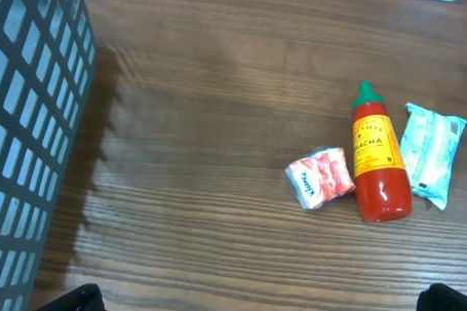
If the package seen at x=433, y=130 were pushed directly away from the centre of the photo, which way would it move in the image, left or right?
right

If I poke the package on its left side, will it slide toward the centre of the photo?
no

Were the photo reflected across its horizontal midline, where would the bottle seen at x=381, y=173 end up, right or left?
right

